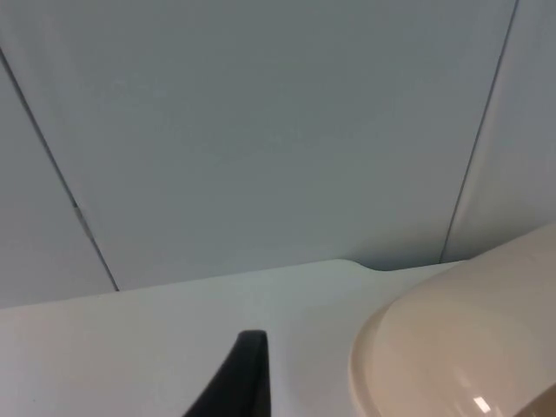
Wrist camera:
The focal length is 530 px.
1. So how far is the spot at x=311, y=69 from the box at x=452, y=348 in millimetres?
About 248 mm.
2. Which one is farther, camera-wise: the spot at x=311, y=69 or the box at x=452, y=348?
The spot at x=311, y=69 lies farther out.
3. distance from camera to the spot at x=487, y=120 in millimetres?
Close to 521 mm.
4. how far apart the spot at x=38, y=307 and the spot at x=36, y=207
(in millimetres)
approx 164 mm
5. How far does the camera sit from the spot at x=38, y=307 in millimetres?
That's 615 mm.
